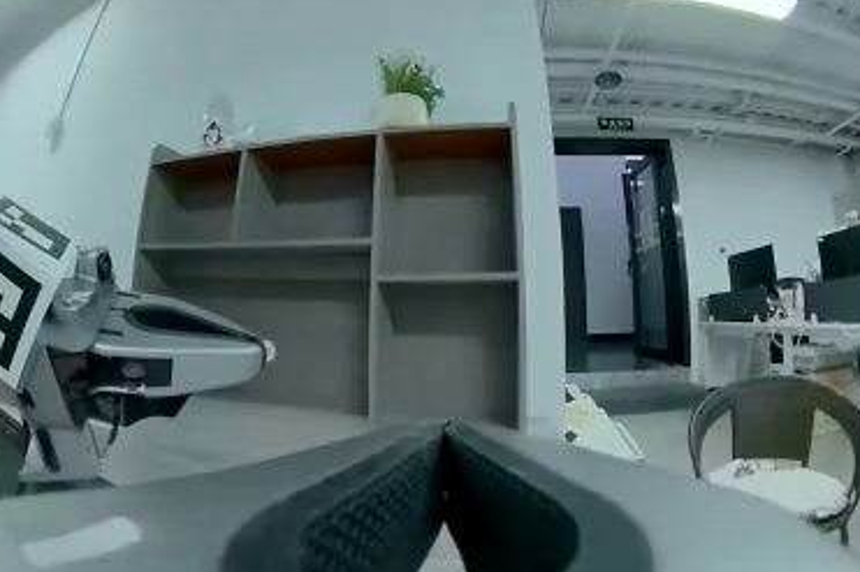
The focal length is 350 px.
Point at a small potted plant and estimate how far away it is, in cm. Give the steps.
Position in the image: (411, 96)
Edges: (384, 91), (442, 89)
Span in the image = sqrt((442 - 384)^2 + (91 - 89)^2) = 58 px
Actual span: about 12.0 cm
Depth = focal length * actual span / span in the image = 350 * 12.0 / 58 = 72.4 cm
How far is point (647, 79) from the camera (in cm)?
245.0
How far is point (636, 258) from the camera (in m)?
3.683
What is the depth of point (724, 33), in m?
1.951
